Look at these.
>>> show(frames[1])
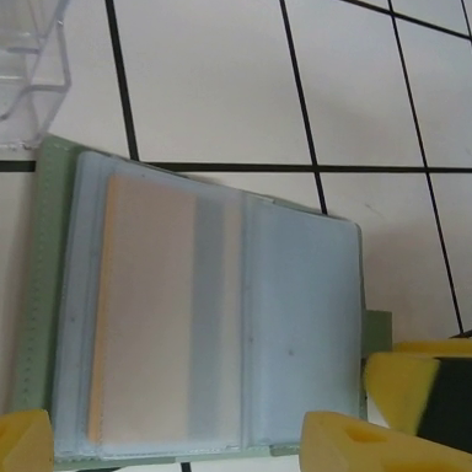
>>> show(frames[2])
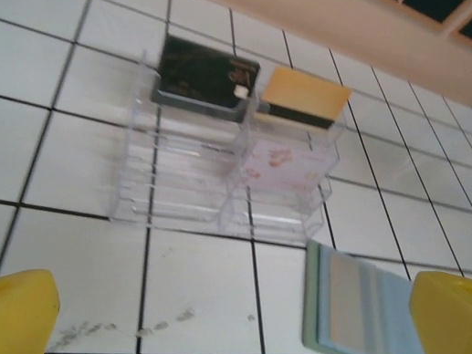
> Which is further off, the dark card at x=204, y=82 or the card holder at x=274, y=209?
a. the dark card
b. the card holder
b. the card holder
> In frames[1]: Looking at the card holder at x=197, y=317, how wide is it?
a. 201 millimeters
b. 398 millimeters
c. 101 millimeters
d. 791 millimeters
c. 101 millimeters
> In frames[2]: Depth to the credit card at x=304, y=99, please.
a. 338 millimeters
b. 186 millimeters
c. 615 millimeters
a. 338 millimeters
